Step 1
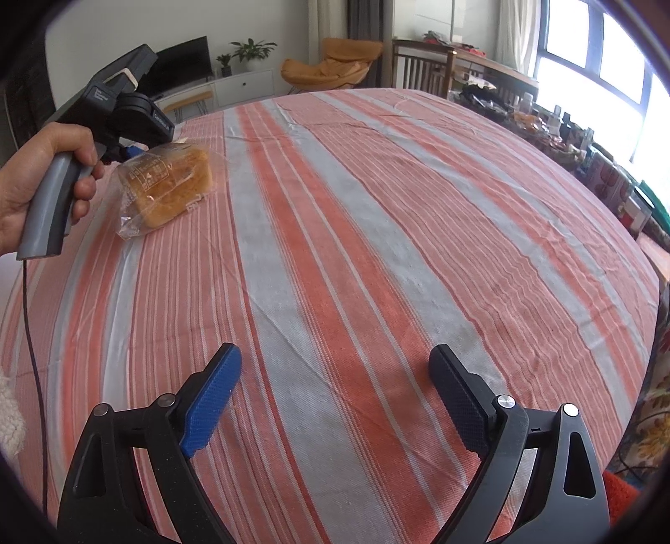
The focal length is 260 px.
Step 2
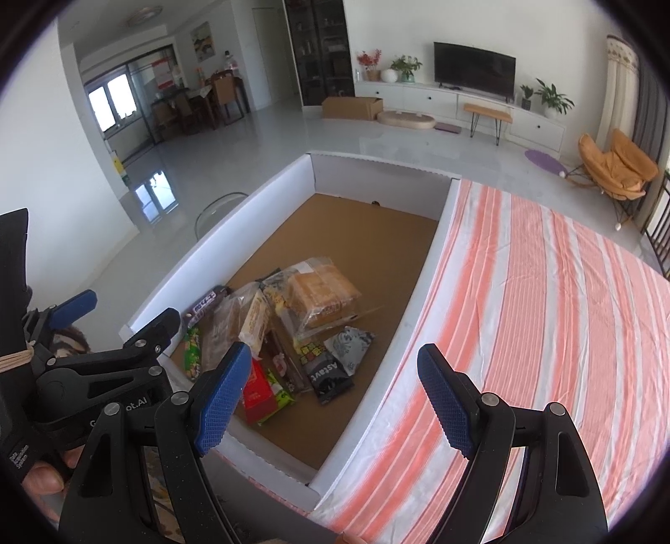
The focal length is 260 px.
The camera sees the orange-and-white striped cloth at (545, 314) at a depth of 29.1 centimeters.
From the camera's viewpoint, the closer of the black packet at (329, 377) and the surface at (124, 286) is the black packet at (329, 377).
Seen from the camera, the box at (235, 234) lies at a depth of 37.2 centimeters.
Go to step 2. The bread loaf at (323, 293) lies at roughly 28.2 centimeters from the camera.
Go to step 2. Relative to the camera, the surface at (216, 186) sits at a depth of 192.8 centimeters.
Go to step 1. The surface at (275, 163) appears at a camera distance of 23.5 centimeters.
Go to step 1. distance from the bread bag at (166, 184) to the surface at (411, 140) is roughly 26.8 centimeters
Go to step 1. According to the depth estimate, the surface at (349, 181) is 20.8 centimeters from the camera.
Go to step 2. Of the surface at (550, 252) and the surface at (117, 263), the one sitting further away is the surface at (117, 263).
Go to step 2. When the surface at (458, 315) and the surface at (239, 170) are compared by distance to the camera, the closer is the surface at (458, 315).
